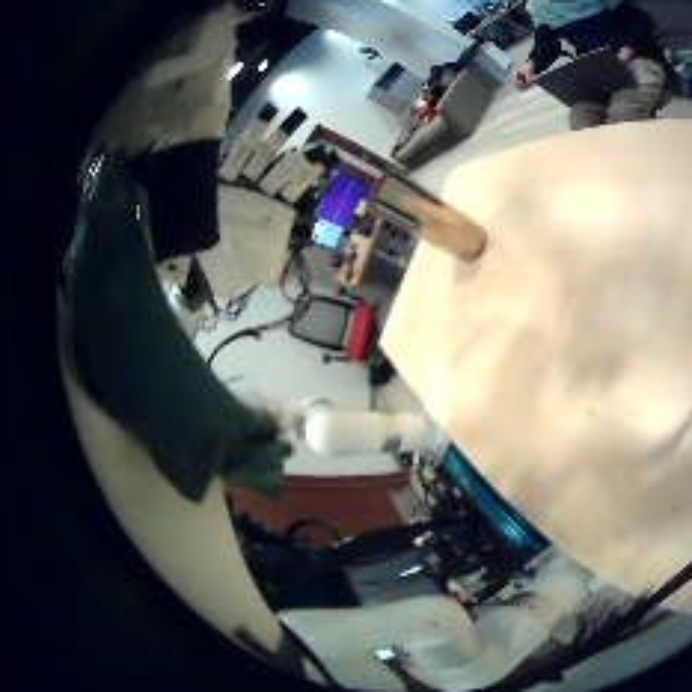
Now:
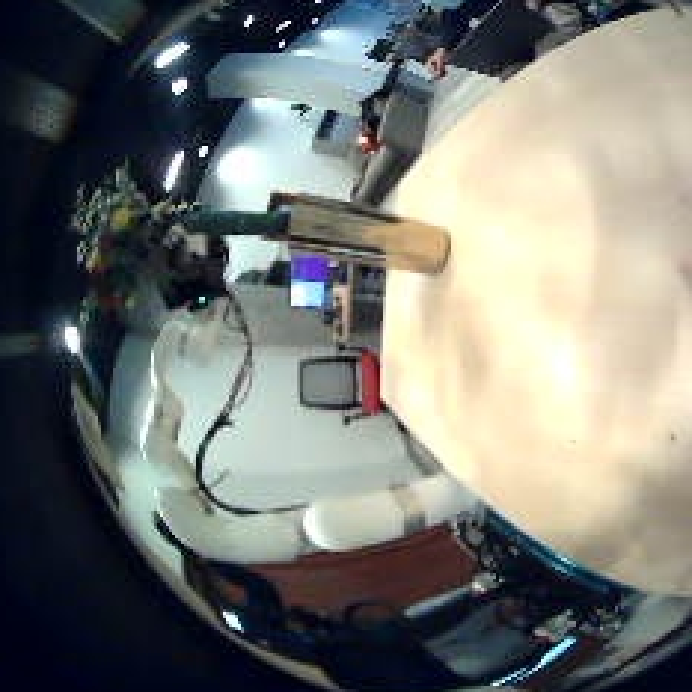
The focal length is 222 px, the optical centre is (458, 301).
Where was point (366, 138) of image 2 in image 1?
[425, 103]
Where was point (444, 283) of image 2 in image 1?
[470, 271]
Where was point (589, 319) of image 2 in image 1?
[566, 327]
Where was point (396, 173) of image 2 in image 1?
[441, 146]
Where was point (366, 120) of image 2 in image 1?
[431, 86]
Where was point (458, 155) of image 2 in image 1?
[515, 174]
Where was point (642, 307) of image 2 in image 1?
[600, 330]
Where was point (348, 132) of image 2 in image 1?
[409, 90]
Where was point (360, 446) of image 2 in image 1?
[333, 387]
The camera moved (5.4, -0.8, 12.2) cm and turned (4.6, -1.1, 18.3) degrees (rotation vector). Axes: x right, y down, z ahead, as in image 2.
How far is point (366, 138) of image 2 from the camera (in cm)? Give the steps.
Same point in image 1: (425, 103)
Lens distortion: too large to triangulate
Depth by eye ≈ 242.9 cm
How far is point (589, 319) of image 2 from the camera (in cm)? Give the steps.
Same point in image 1: (566, 327)
Lens distortion: too large to triangulate
Depth by eye ≈ 20.3 cm
